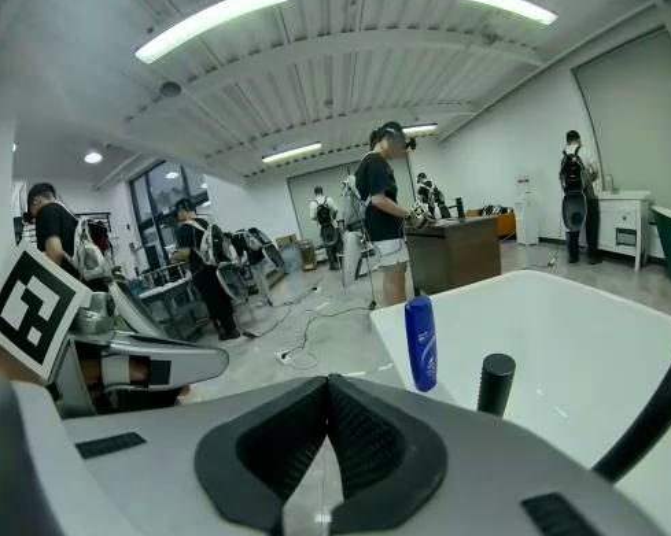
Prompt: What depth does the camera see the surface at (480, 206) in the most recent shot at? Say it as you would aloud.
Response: four hundred ten centimetres

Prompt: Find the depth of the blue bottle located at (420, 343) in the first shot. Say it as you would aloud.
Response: thirty centimetres

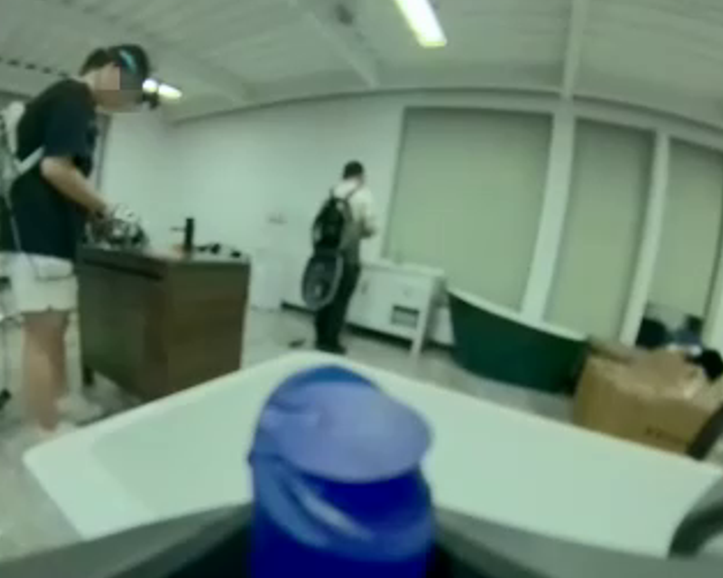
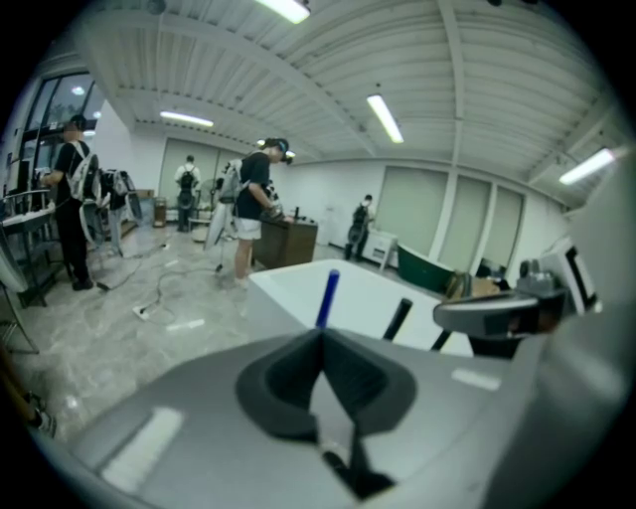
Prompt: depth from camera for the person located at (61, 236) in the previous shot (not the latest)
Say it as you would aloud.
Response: eighty-eight centimetres

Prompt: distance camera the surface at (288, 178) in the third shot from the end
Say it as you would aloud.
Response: four hundred forty centimetres

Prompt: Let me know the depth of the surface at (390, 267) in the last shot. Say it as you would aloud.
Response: three hundred forty-one centimetres

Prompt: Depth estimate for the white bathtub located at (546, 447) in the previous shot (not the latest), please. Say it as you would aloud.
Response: sixty-four centimetres

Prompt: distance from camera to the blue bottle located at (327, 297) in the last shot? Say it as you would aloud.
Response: thirty-seven centimetres

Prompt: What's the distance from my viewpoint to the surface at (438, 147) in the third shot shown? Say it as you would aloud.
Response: two hundred fifteen centimetres

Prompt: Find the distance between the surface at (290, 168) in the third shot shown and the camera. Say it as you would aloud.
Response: five hundred forty-one centimetres

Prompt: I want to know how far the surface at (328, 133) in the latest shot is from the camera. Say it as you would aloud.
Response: three hundred centimetres

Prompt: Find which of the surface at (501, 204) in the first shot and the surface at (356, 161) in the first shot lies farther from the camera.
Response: the surface at (356, 161) in the first shot

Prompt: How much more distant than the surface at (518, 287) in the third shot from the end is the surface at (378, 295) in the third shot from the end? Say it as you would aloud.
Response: one hundred seventy-eight centimetres

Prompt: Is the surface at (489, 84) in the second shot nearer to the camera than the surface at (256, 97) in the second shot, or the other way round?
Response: the surface at (489, 84) in the second shot

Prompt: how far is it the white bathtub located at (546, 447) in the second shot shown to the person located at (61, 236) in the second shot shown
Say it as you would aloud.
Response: one hundred forty-seven centimetres

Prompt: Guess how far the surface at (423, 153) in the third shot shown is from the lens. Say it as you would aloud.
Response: two hundred fifty-two centimetres

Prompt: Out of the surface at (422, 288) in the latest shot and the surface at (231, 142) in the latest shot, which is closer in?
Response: the surface at (422, 288) in the latest shot

